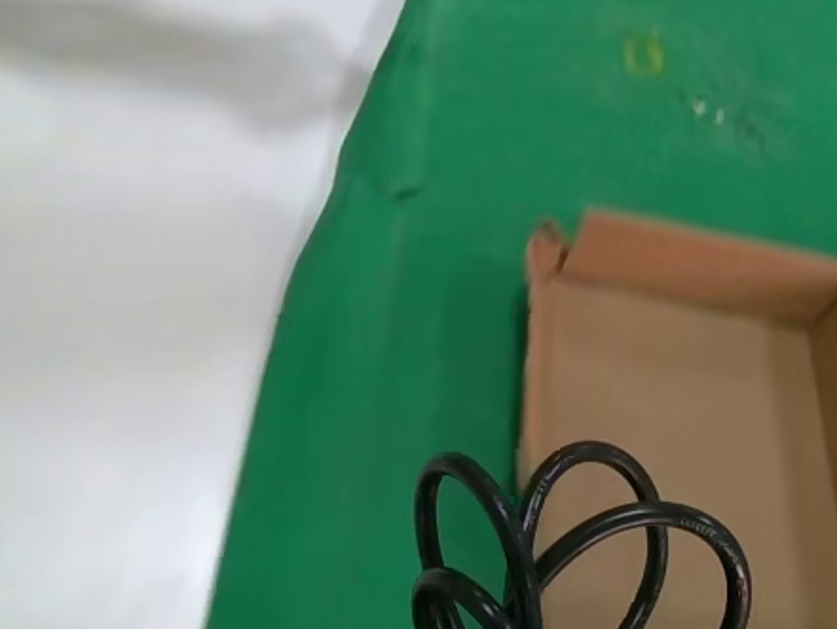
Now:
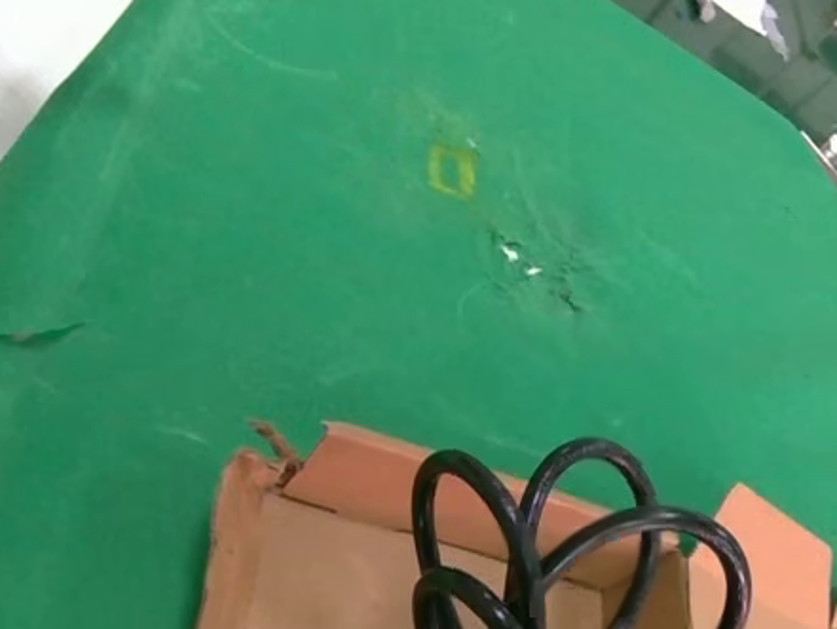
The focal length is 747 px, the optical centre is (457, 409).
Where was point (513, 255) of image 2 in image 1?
[701, 106]
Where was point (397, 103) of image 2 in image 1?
[593, 15]
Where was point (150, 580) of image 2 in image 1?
[492, 328]
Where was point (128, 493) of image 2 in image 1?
[469, 282]
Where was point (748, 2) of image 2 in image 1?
out of view
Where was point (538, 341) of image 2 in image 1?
[731, 165]
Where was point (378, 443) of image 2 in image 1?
[620, 218]
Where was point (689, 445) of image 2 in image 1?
out of view
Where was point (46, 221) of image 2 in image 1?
[396, 131]
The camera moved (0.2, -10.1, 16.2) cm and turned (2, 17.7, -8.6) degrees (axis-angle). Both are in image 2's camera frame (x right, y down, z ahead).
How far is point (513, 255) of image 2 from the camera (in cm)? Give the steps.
Match in image 1: (701, 106)
Lens distortion: small
Corrected for the turn = (701, 106) rotated by (-2, -17.7, 8.6) degrees = (499, 173)
Disparity in y = 173 - 255 = -82 px
Pixels from centre = 173 - 409 = -236 px
Depth = (focal length * move down - pixels from centre * move ahead) / disparity = (747 * (-10.1) - (-236) * 16.2) / (-82) = (-7544.7 - (-3823.2)) / (-82) = -3721.5 / (-82) = 45.4 cm
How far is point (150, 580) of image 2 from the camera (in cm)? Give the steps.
Match in image 1: (492, 328)
Lens distortion: small
Corrected for the turn = (492, 328) rotated by (-2, -17.7, 8.6) degrees = (268, 341)
Disparity in y = 341 - 580 = -239 px
Pixels from centre = 341 - 409 = -68 px
Depth = (focal length * move down - pixels from centre * move ahead) / disparity = (747 * (-10.1) - (-68) * 16.2) / (-239) = (-7544.7 - (-1101.6)) / (-239) = -6443.1 / (-239) = 27.0 cm
